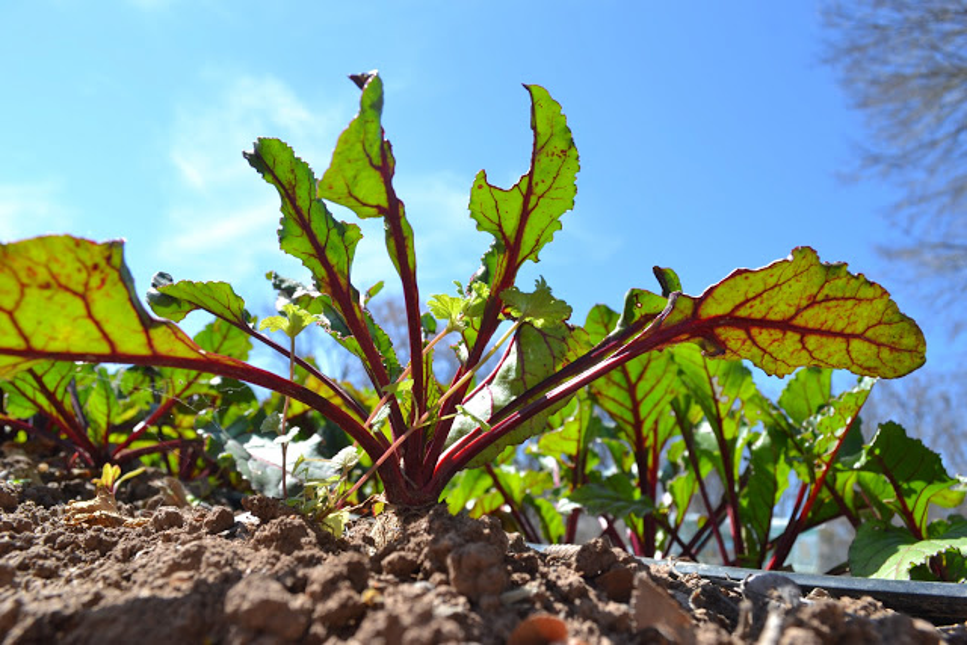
How wide should I open the fingers to get around the young leaf seen at 800,319? Give it in cm.
=> 4.5
Along the viewing direction, how far away is the young leaf seen at 800,319? Give it in cm.
=> 32.0
